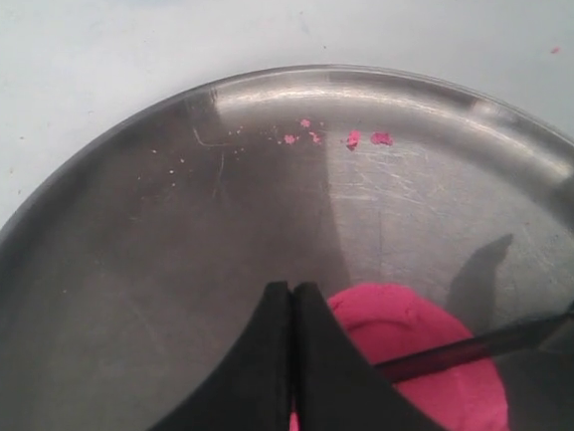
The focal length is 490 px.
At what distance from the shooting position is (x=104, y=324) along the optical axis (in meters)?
0.17

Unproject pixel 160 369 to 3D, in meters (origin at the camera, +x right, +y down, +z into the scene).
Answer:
(-0.041, 0.050, 0.162)

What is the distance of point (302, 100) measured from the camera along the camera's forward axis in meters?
0.22

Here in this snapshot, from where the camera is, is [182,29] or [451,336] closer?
[451,336]

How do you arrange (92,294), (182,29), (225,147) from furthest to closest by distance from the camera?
(182,29), (225,147), (92,294)

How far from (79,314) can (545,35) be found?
0.929 ft

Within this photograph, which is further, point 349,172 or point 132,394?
point 349,172

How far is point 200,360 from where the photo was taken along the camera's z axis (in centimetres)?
16.5

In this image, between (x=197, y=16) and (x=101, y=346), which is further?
(x=197, y=16)

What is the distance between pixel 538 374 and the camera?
0.568ft

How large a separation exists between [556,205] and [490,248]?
38mm

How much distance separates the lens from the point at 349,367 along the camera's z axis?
0.08 meters

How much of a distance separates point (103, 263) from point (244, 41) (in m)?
0.13

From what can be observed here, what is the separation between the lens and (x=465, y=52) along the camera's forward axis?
0.27 m

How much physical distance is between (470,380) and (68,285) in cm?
13.0

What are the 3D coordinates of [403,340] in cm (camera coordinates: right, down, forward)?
(3.4, 3.7, 14.7)

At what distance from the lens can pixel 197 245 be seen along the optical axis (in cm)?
18.5

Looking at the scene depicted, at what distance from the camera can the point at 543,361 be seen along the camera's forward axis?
176mm

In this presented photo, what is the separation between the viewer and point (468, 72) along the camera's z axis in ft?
0.84

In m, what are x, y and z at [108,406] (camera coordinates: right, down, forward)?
(-0.054, 0.058, 0.154)

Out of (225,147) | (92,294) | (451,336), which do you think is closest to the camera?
(451,336)

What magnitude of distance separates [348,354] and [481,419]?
0.07 metres

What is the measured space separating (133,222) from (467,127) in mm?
152
